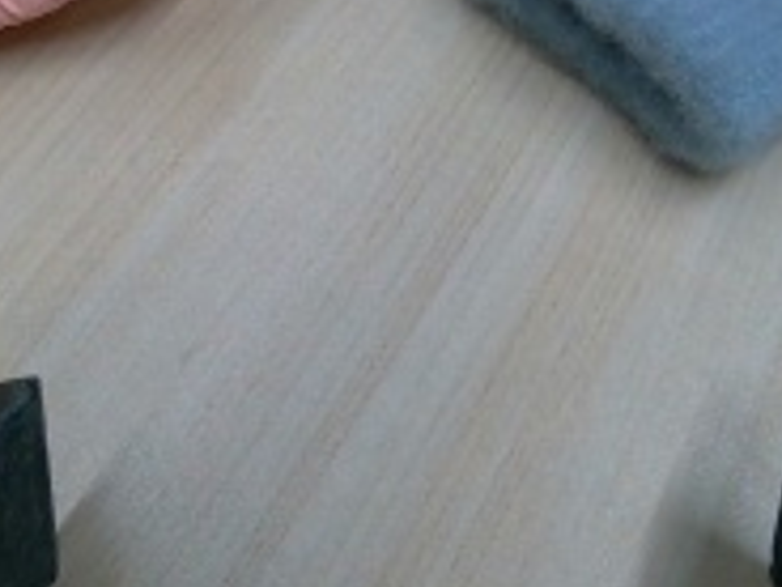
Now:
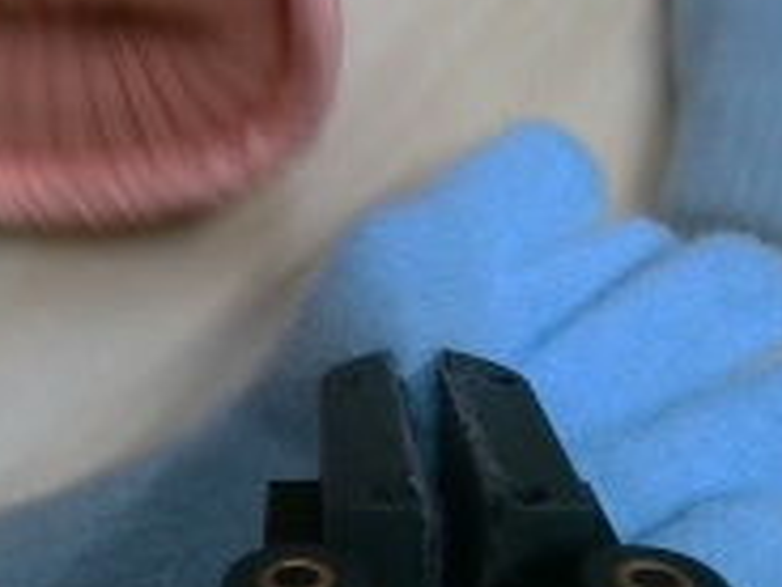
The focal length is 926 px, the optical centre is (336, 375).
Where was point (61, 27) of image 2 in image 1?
out of view
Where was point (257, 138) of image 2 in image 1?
out of view
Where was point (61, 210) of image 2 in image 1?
out of view
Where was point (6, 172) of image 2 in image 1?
out of view
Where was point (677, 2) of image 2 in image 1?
out of view
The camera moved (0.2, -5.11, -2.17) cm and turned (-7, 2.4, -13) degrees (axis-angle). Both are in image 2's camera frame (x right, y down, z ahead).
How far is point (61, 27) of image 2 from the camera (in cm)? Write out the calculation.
Match in image 1: out of view, so can't triangulate
Estimated depth ≈ 12.8 cm
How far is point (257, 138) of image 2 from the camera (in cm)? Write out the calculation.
Match in image 1: out of view, so can't triangulate
Estimated depth ≈ 13.7 cm
